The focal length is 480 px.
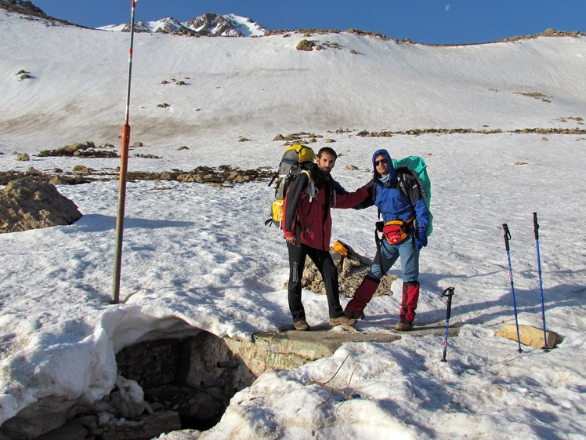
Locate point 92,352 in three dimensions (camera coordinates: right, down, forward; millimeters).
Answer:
(-1648, 1090, 3980)

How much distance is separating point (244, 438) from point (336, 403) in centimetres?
65

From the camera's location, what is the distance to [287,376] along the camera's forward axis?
3.72m

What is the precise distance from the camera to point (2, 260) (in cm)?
591

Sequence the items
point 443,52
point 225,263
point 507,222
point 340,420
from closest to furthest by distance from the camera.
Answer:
point 340,420, point 225,263, point 507,222, point 443,52

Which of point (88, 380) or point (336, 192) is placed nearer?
point (88, 380)

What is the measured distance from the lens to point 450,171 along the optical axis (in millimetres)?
16953

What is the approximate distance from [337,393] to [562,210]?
10.1 m

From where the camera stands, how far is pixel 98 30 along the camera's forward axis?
4472cm

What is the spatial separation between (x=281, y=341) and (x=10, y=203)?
17.1 feet

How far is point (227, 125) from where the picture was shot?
2891cm

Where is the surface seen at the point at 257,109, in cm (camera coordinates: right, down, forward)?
(-235, -727, 3183)

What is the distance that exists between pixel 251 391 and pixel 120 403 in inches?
49.1

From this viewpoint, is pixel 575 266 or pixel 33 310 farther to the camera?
pixel 575 266

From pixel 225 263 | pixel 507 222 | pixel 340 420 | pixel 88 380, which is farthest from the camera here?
pixel 507 222

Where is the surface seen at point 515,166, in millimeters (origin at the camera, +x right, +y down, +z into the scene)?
(8300, -1991, 18062)

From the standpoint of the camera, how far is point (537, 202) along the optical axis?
40.8 ft

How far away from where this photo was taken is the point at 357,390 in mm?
3445

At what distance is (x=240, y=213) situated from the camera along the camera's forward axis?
946cm

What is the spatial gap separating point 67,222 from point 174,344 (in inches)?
148

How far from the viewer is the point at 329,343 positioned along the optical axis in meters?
4.16

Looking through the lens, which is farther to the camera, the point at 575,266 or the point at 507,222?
the point at 507,222

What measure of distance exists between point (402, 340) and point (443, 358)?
1.51 feet
